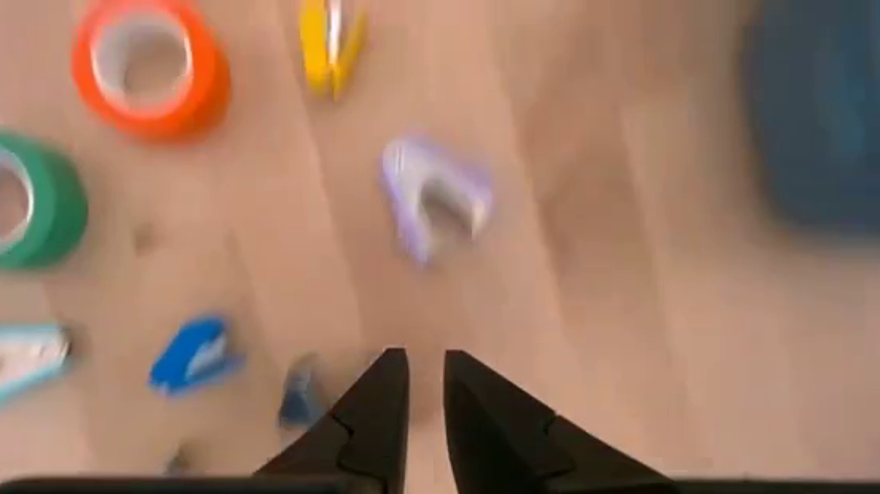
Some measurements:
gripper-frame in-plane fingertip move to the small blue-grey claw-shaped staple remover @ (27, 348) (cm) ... left 17.0, down 5.3
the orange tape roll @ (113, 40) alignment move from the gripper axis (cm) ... left 12.6, up 7.6
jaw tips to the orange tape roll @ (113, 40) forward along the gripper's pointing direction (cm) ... 14.9
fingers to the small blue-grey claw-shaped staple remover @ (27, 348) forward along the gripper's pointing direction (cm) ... 11.1
